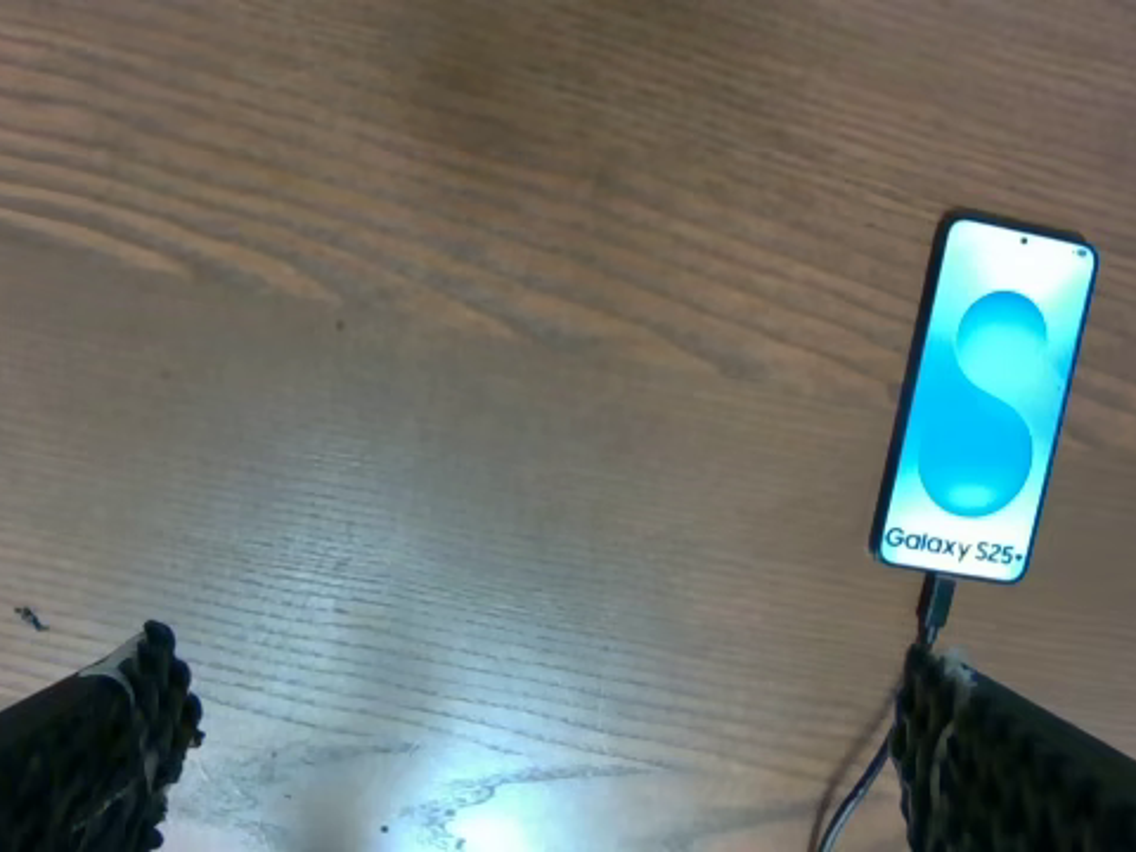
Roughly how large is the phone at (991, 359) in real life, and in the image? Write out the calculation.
True size ≈ 15.8 cm
Opposite edges: (945, 572), (1022, 223)
Size in pixels = √((1022 - 945)² + (572 - 223)²) = 357 px
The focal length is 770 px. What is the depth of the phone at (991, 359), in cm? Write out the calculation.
Distance = focal length · true size / size in pixels = 770 · 15.8 / 357 = 34.1 cm
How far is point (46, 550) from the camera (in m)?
0.307
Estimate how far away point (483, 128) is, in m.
0.311
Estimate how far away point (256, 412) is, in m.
0.311
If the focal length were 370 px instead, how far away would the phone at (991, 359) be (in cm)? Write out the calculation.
Distance = focal length · true size / size in pixels = 370 · 15.8 / 357 = 16.4 cm
